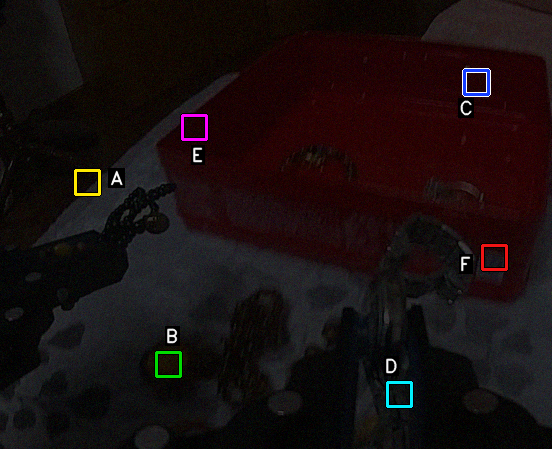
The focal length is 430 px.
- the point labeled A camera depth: 146 cm
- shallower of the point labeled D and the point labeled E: the point labeled D
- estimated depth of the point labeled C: 36 cm
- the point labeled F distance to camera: 20 cm
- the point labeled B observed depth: 23 cm
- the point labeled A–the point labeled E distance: 130 cm
